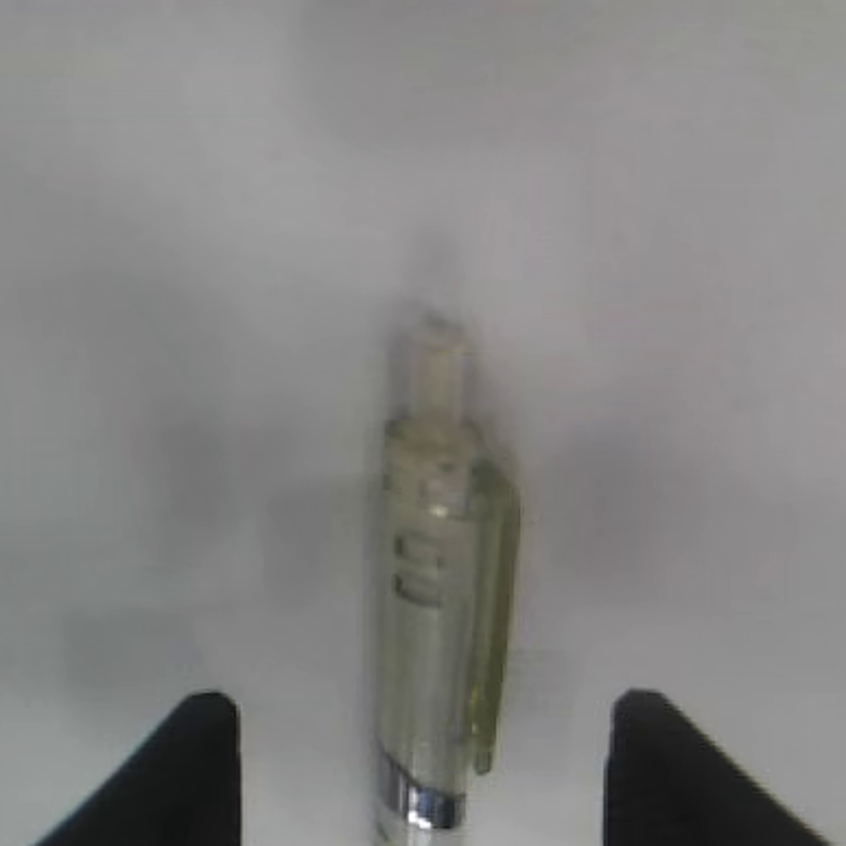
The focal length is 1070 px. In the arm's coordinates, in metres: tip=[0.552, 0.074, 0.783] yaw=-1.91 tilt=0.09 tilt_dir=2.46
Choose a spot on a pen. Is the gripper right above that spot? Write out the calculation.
Pen: at (436, 724)
Where the gripper would land: (424, 726)
Offset right in the image: about 0.001 m
Offset up in the image: about 0.000 m
Image right, in the arm's axes = (cos(yaw), sin(yaw)) = (cos(-1.91), sin(-1.91)) = (-0.333, -0.943)
Image up, in the arm's axes = (-sin(yaw), cos(yaw)) = (0.943, -0.333)
Move = offset right * image right + offset up * image up = 0.001 * (-0.333, -0.943) + 0.000 * (0.943, -0.333) = (0.000, -0.001) m
Target = tip + move = (0.552, 0.074) + (0.000, -0.001) = (0.552, 0.073) m
Distance to move = sqrt(0.000^2 + (-0.001)^2) = 0.001 m
Lined up (within 0.02 m)? 0.001 < 0.02, so yes
